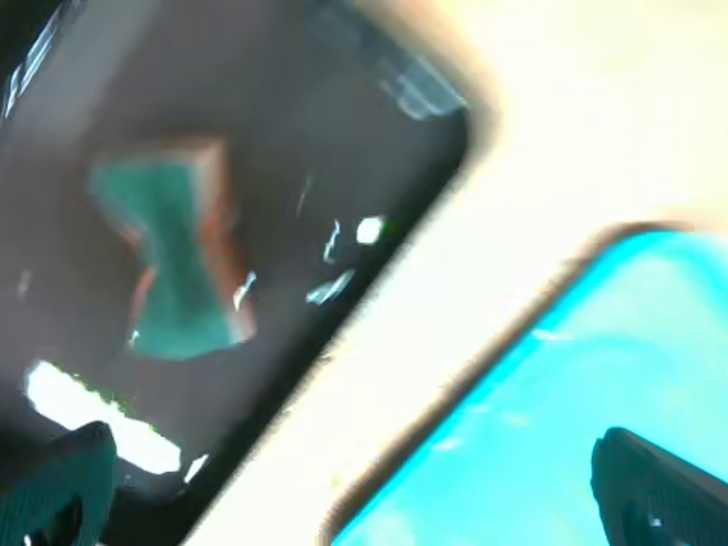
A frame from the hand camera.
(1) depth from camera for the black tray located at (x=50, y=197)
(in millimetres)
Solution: 225 millimetres
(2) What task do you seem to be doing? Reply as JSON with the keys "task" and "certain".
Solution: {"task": "possibly picking up the green and orange-brown sponge-like object from the dark tray, or having just put it there", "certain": false}
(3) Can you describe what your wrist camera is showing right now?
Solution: A blurry view looks down on a shiny dark tray holding a green and orange-brown sponge-like object, with a bright turquoise tray-like item beside it on a pale surface and dark gripper fingertips at the bottom edge.
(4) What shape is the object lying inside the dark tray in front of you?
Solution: It is shaped like an hourglass, narrow in the middle and wider at both ends.
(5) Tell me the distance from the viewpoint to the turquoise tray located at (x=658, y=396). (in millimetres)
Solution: 307 millimetres
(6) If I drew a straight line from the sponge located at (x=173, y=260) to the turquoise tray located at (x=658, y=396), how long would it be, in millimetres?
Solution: 296 millimetres
